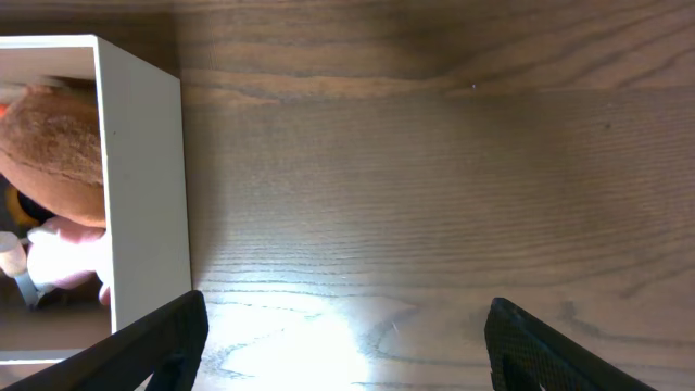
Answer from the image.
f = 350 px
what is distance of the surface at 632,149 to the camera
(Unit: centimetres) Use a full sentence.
From where the picture was taken, the surface at 632,149 is about 28.9 cm away.

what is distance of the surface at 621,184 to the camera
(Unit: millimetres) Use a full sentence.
Looking through the camera, the surface at 621,184 is about 291 mm away.

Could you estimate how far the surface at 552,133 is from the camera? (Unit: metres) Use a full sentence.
In this image, the depth of the surface at 552,133 is roughly 0.289 m.

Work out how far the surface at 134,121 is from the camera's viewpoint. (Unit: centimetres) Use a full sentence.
Seen from the camera, the surface at 134,121 lies at a depth of 22.1 cm.

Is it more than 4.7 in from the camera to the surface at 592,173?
Yes.

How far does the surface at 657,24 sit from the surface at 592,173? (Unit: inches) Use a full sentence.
A straight line from the surface at 592,173 to the surface at 657,24 would be 5.1 in long.

